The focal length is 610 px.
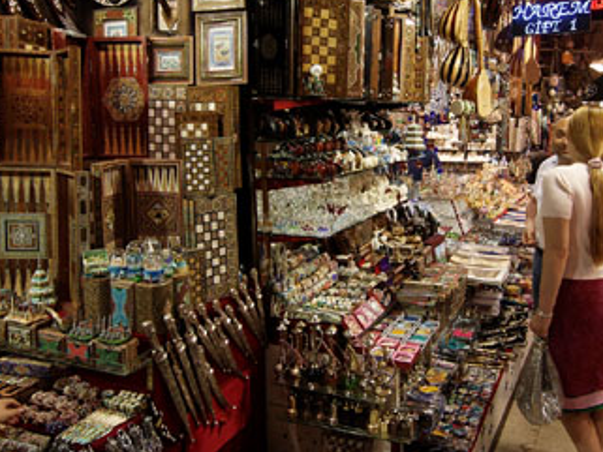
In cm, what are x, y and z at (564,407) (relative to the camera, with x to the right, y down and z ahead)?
(121, 83, 274)

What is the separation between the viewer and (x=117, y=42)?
2.90m

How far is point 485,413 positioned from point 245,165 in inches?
69.5

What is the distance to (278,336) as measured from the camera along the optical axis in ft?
10.0

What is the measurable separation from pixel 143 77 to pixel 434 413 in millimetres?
2076

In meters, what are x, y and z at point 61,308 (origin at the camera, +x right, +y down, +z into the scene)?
(-1.00, 0.34, 2.70)

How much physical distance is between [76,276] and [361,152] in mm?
1702

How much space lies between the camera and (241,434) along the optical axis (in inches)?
119

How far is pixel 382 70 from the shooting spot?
11.1ft

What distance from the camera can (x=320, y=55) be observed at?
288 centimetres

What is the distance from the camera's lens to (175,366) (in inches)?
102

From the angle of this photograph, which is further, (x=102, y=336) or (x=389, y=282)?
(x=389, y=282)

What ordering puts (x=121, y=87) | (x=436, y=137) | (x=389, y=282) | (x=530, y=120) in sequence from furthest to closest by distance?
(x=530, y=120) > (x=436, y=137) > (x=389, y=282) > (x=121, y=87)

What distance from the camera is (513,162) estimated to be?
8317mm

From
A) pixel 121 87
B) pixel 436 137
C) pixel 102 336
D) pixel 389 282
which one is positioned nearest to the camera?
pixel 102 336

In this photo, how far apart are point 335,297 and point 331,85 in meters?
1.07

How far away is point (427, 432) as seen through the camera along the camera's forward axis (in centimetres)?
288

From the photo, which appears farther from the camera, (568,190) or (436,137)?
(436,137)

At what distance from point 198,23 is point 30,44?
0.71 m

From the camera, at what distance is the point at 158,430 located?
249 centimetres

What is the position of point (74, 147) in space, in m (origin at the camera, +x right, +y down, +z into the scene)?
(-0.96, -0.34, 2.69)

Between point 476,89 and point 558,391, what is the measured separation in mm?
3072

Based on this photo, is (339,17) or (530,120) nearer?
(339,17)
